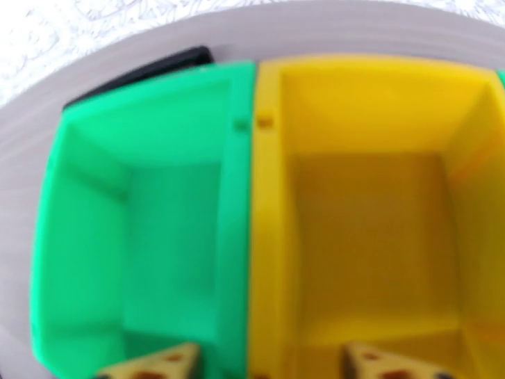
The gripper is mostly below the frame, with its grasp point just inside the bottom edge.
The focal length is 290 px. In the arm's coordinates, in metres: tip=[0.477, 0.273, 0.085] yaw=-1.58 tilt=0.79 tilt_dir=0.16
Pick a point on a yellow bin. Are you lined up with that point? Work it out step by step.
Yellow bin: at (400, 235)
Spot straight below the gripper: (281, 357)
Offset right in the image ≈ 0.062 m
Offset up in the image ≈ 0.054 m
Image right, in the arm's axes = (cos(yaw), sin(yaw)) = (cos(-1.58), sin(-1.58)) = (-0.009, -1.000)
Image up, in the arm's axes = (-sin(yaw), cos(yaw)) = (1.000, -0.009)
Move = offset right × image right + offset up × image up = 0.062 × (-0.009, -1.000) + 0.054 × (1.000, -0.009) = (0.053, -0.062) m
Target = tip + move = (0.477, 0.273) + (0.053, -0.062) = (0.530, 0.211) m
Length of the move = √(0.053² + (-0.062)²) = 0.082 m
Lined up (within 0.02 m)? 0.082 ≥ 0.02, so no
